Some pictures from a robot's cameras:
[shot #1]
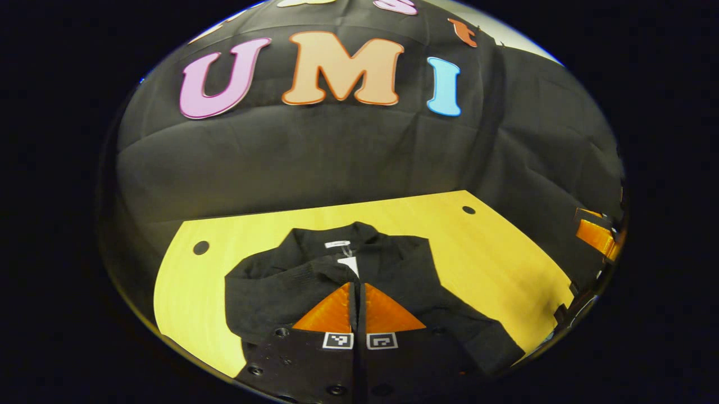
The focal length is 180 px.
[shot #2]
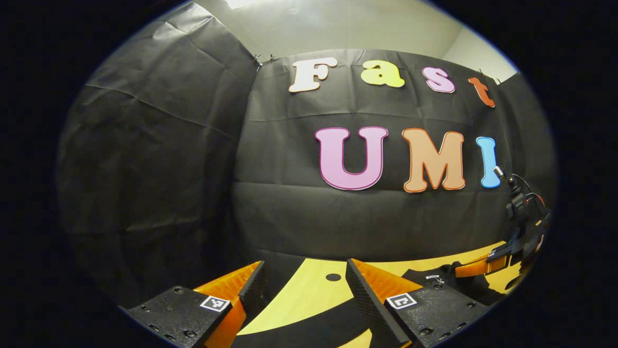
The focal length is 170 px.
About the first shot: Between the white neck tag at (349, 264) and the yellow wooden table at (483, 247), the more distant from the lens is the yellow wooden table.
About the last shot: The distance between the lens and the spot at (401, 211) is 59 centimeters.
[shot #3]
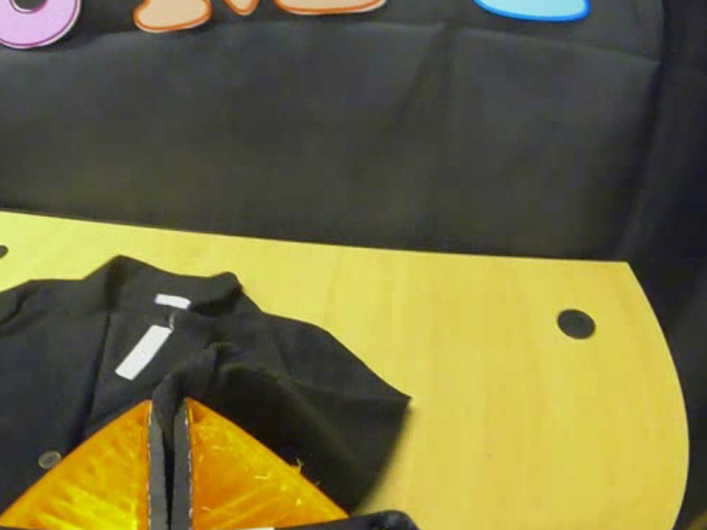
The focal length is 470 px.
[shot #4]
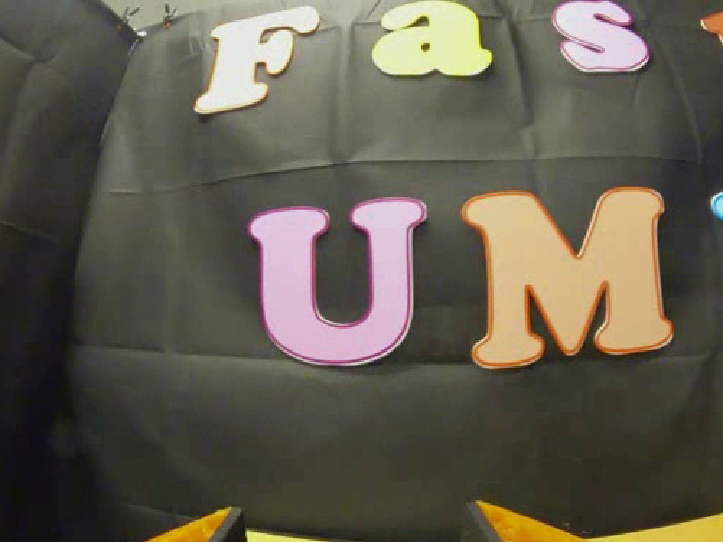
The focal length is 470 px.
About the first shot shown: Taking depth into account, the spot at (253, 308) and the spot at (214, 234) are 28 centimeters apart.
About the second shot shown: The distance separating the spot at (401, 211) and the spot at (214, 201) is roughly 77 centimeters.
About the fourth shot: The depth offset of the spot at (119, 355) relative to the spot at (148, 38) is -20 centimeters.
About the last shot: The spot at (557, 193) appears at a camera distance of 66 centimeters.
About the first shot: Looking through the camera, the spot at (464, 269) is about 32 centimeters away.
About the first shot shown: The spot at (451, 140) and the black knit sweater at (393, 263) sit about 53 centimeters from each other.
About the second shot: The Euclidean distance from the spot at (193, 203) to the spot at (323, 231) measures 53 centimeters.
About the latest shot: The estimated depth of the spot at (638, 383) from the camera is 58 centimeters.
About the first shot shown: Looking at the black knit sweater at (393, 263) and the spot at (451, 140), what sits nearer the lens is the black knit sweater at (393, 263).
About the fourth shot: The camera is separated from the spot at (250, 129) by 83 centimeters.
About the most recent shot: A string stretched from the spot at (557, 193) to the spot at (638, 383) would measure 35 centimeters.
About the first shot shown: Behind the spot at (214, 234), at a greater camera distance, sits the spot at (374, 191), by 25 centimeters.
